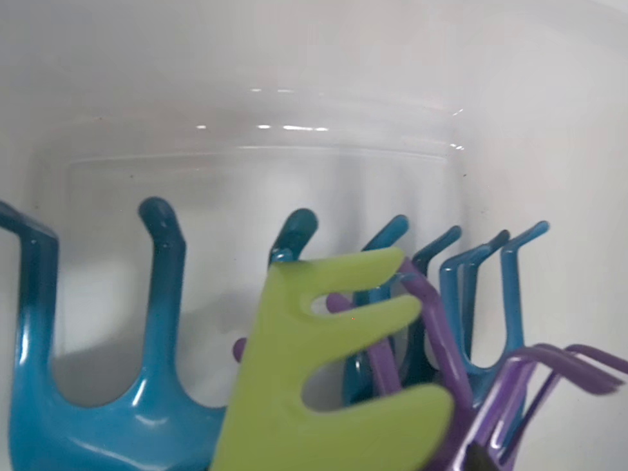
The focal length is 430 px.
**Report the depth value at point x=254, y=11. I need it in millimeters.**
~148 millimeters.

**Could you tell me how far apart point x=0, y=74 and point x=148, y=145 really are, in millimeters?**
~39 millimeters.

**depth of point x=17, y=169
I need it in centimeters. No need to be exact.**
~13 centimeters.

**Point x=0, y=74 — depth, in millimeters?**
~122 millimeters.

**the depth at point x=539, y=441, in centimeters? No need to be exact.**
~23 centimeters.

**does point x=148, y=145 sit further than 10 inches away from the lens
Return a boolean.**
False

